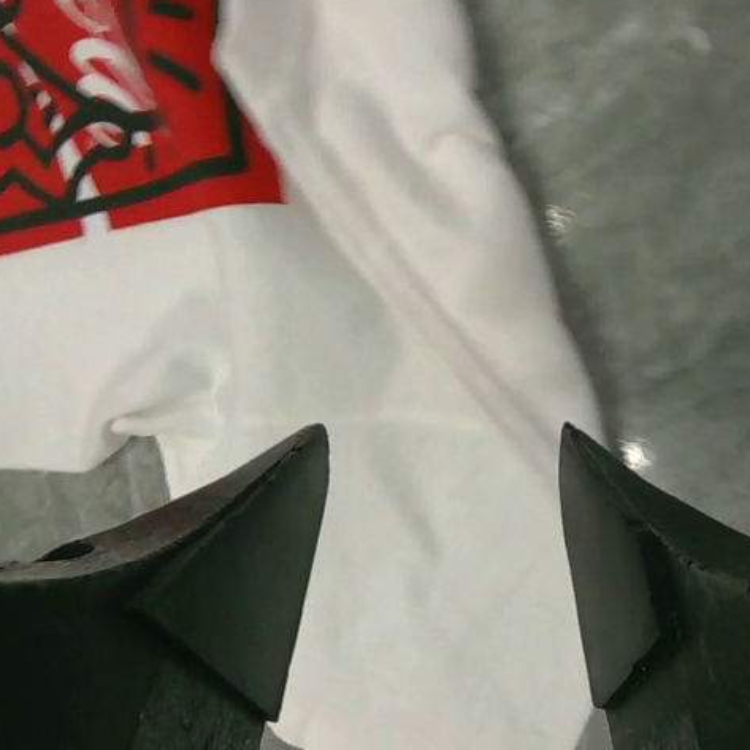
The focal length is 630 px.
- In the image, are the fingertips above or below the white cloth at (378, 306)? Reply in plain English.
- The fingertips appear below the white cloth at (378, 306) in the image.
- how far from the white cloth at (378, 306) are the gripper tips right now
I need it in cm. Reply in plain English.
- 9.8 centimeters from the fingertips.
